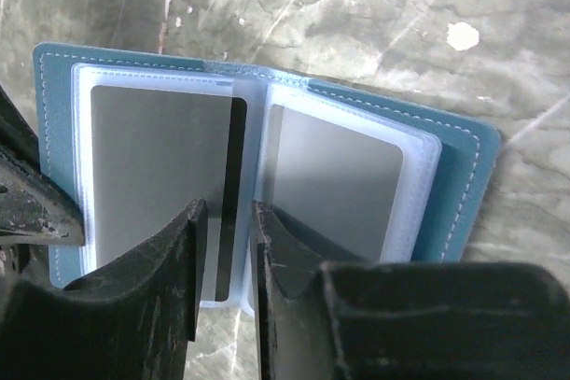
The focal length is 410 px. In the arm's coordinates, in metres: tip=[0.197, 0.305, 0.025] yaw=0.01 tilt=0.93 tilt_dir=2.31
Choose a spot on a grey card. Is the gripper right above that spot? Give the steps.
Grey card: pixel (153, 172)
Going straight down, the gripper lands at: (229, 210)
Error right in the picture ≈ -0.020 m
Error up in the picture ≈ 0.014 m
Picture right, in the arm's axes = (cos(yaw), sin(yaw)) = (cos(0.01), sin(0.01)) = (1.000, 0.010)
Picture up, in the arm's axes = (-sin(yaw), cos(yaw)) = (-0.010, 1.000)
Move = error right · picture right + error up · picture up = -0.020 · (1.000, 0.010) + 0.014 · (-0.010, 1.000) = (-0.020, 0.014) m
Target = tip + move = (0.197, 0.305) + (-0.020, 0.014) = (0.177, 0.319) m
Distance to move = √((-0.020)² + 0.014²) = 0.024 m
Lined up (within 0.02 m)? 0.024 ≥ 0.02, so no
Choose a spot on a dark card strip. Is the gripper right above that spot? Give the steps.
Dark card strip: pixel (235, 172)
Going straight down, the gripper lands at: (229, 210)
Error right in the picture ≈ 0.002 m
Error up in the picture ≈ 0.014 m
Picture right, in the arm's axes = (cos(yaw), sin(yaw)) = (cos(0.01), sin(0.01)) = (1.000, 0.010)
Picture up, in the arm's axes = (-sin(yaw), cos(yaw)) = (-0.010, 1.000)
Move = error right · picture right + error up · picture up = 0.002 · (1.000, 0.010) + 0.014 · (-0.010, 1.000) = (0.002, 0.014) m
Target = tip + move = (0.197, 0.305) + (0.002, 0.014) = (0.199, 0.319) m
Distance to move = √(0.002² + 0.014²) = 0.014 m
Lined up (within 0.02 m)? 0.014 < 0.02, so yes
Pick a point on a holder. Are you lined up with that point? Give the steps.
Holder: pixel (457, 172)
Going straight down, the gripper lands at: (229, 210)
Error right in the picture ≈ 0.072 m
Error up in the picture ≈ 0.024 m
Picture right, in the arm's axes = (cos(yaw), sin(yaw)) = (cos(0.01), sin(0.01)) = (1.000, 0.010)
Picture up, in the arm's axes = (-sin(yaw), cos(yaw)) = (-0.010, 1.000)
Move = error right · picture right + error up · picture up = 0.072 · (1.000, 0.010) + 0.024 · (-0.010, 1.000) = (0.072, 0.025) m
Target = tip + move = (0.197, 0.305) + (0.072, 0.025) = (0.269, 0.330) m
Distance to move = √(0.072² + 0.025²) = 0.076 m
Lined up (within 0.02 m)? 0.076 ≥ 0.02, so no
